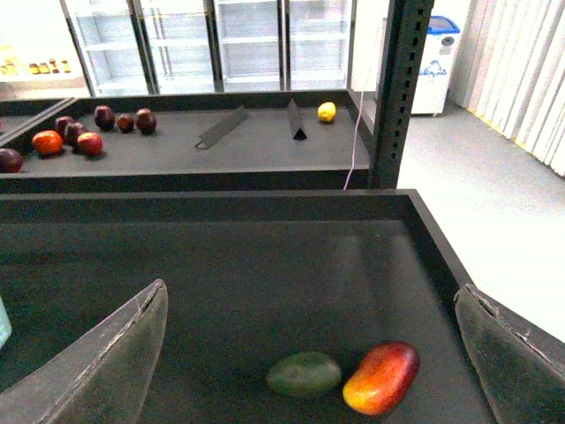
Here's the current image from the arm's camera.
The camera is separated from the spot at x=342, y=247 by 75.2 cm.
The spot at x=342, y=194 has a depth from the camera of 80.2 cm.
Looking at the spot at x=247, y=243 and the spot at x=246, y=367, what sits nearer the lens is the spot at x=246, y=367.
